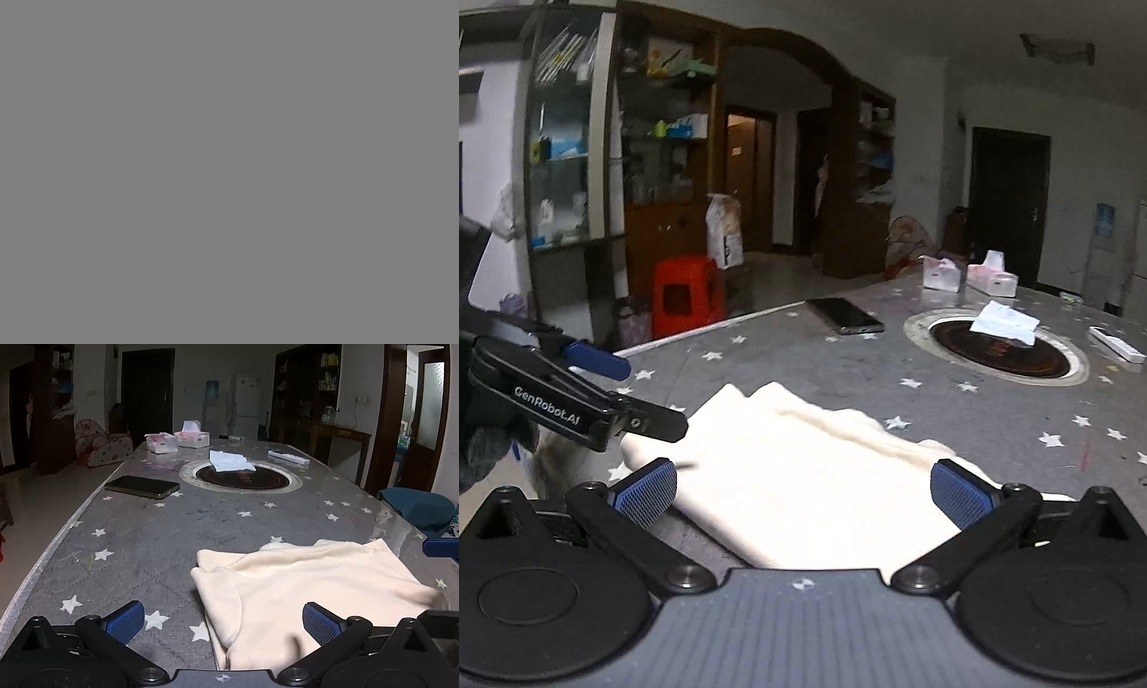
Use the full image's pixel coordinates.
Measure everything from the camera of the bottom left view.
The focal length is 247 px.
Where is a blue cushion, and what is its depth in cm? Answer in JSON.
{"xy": [418, 507], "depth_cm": 105.5}
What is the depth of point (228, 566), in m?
0.260
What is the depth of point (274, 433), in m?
4.343
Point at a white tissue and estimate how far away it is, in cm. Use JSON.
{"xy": [231, 463], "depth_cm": 69.5}
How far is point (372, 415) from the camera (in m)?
2.037
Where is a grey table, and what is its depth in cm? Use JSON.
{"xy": [156, 542], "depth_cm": 32.3}
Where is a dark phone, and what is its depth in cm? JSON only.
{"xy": [142, 487], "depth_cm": 48.1}
